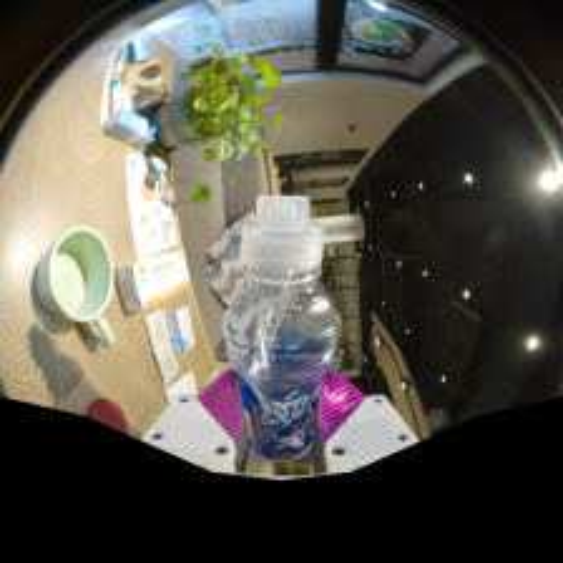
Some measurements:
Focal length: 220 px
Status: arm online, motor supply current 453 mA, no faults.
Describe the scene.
A fisheye view shows a gripper with magenta fingers holding a clear plastic bottle with a blue label. A light wooden table carries a pale green mug, a leafy plant, and some papers and small boxes. On the other side is a dark area dotted with bright lights.
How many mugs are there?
Just one.
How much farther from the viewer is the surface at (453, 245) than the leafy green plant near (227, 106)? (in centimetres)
186
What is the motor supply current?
The motor supply current is 453 mA.
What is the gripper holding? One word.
Bottle
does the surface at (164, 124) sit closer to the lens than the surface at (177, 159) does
Yes.
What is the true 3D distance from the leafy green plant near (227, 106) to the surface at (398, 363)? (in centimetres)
489
